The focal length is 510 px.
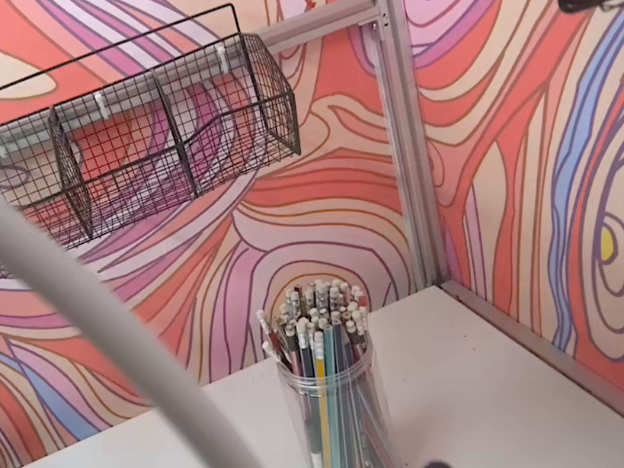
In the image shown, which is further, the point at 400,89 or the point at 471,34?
the point at 400,89

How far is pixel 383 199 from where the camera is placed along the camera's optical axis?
0.767 metres

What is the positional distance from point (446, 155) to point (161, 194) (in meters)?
0.373

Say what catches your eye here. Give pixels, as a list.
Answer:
- cord [74, 315]

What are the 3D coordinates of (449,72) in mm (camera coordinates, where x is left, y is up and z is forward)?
(-156, 182, 644)

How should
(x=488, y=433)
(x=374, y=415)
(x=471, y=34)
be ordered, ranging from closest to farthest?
1. (x=374, y=415)
2. (x=488, y=433)
3. (x=471, y=34)

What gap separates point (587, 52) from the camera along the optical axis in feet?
1.585

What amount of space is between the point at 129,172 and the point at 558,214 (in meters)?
0.471

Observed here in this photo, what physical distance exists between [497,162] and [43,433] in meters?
0.670

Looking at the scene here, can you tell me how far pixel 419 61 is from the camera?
68.5 cm

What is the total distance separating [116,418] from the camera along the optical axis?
0.708 metres

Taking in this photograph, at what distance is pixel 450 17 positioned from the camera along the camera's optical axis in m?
0.605

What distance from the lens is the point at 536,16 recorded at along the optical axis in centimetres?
51.3

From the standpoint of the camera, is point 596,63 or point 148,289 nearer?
point 596,63

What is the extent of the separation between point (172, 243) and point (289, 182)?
7.01 inches

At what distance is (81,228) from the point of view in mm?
611

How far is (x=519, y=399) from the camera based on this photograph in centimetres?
57.1

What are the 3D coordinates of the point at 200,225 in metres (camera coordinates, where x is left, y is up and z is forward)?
(0.156, 0.011, 0.681)
